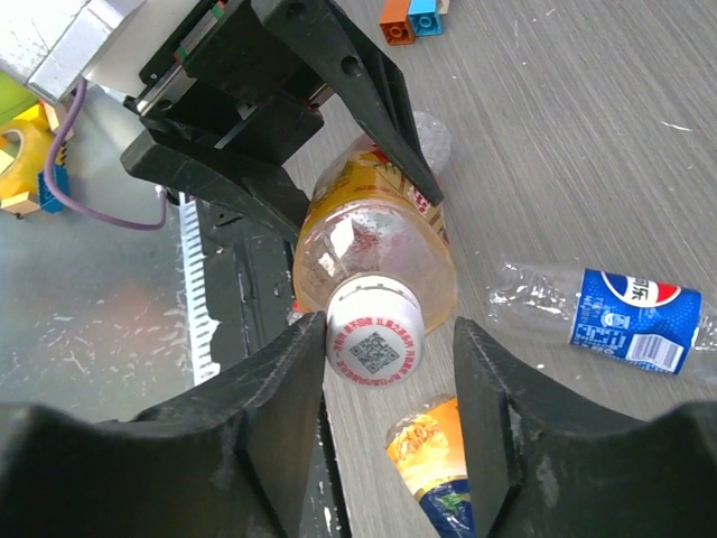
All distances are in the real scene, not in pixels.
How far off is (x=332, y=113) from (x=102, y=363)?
15.14 inches

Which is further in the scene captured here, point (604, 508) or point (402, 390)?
point (402, 390)

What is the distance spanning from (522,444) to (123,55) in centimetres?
20.4

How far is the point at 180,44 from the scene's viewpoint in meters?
0.201

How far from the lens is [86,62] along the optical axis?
0.160m

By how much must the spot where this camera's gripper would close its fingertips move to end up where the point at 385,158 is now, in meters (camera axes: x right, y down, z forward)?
(0.004, -0.070, 0.082)

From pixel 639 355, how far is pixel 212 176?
0.301m

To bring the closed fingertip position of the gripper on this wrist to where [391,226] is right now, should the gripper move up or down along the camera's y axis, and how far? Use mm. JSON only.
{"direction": "up", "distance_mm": 32}

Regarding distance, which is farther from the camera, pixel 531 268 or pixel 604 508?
pixel 531 268

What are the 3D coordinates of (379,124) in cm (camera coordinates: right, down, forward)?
(1.0, -6.6, 22.1)

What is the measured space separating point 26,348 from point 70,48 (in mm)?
593

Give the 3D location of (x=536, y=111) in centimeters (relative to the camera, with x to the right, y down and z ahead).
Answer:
(17.3, -15.3, 45.7)

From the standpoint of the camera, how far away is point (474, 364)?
10.6cm

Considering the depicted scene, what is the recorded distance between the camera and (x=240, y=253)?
1.776 feet

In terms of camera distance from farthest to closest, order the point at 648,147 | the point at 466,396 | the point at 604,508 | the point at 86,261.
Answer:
the point at 86,261, the point at 648,147, the point at 466,396, the point at 604,508

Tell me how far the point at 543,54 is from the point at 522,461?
505mm

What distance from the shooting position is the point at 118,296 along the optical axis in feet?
1.946

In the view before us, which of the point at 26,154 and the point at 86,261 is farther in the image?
the point at 26,154

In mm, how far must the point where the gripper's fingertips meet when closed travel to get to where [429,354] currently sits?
283

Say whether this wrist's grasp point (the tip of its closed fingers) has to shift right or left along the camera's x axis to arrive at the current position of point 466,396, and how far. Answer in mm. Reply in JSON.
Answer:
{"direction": "right", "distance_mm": 18}

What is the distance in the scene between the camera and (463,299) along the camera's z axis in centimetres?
42.5

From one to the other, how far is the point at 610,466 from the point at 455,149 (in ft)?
1.519

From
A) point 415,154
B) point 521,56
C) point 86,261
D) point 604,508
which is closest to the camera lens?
point 604,508

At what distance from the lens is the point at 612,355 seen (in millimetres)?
336

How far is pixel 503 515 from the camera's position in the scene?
0.078m

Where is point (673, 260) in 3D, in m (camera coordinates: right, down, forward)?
(0.251, -0.007, 0.364)

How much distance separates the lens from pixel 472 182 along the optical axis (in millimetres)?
460
